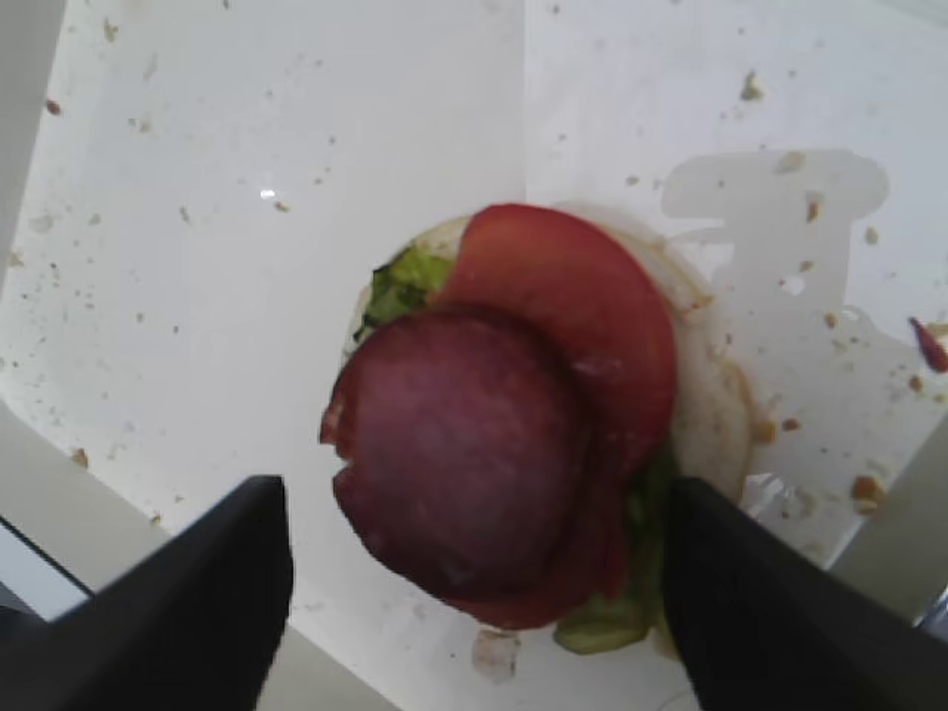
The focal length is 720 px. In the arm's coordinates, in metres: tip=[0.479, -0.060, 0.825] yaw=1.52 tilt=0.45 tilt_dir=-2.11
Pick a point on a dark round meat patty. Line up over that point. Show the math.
Dark round meat patty: at (461, 452)
Where the gripper would land: (500, 508)
Offset right in the picture ≈ -0.007 m
Offset up in the picture ≈ 0.009 m
Picture right, in the arm's axes = (cos(yaw), sin(yaw)) = (cos(1.52), sin(1.52)) = (0.051, 0.999)
Picture up, in the arm's axes = (-sin(yaw), cos(yaw)) = (-0.999, 0.051)
Move = offset right · picture right + offset up · picture up = -0.007 · (0.051, 0.999) + 0.009 · (-0.999, 0.051) = (-0.009, -0.007) m
New position = tip + move = (0.479, -0.060) + (-0.009, -0.007) = (0.470, -0.067) m
Length of the move = √((-0.009)² + (-0.007)²) = 0.011 m
Lined up before the move (within 0.02 m)? 0.011 < 0.02, so yes
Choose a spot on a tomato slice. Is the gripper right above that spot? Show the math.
Tomato slice: at (593, 296)
Where the gripper would land: (500, 508)
Offset right in the picture ≈ 0.012 m
Offset up in the picture ≈ 0.037 m
Picture right, in the arm's axes = (cos(yaw), sin(yaw)) = (cos(1.52), sin(1.52)) = (0.051, 0.999)
Picture up, in the arm's axes = (-sin(yaw), cos(yaw)) = (-0.999, 0.051)
Move = offset right · picture right + offset up · picture up = 0.012 · (0.051, 0.999) + 0.037 · (-0.999, 0.051) = (-0.036, 0.014) m
New position = tip + move = (0.479, -0.060) + (-0.036, 0.014) = (0.443, -0.046) m
Length of the move = √((-0.036)² + 0.014²) = 0.039 m
Lined up (within 0.02 m)? 0.039 ≥ 0.02, so no
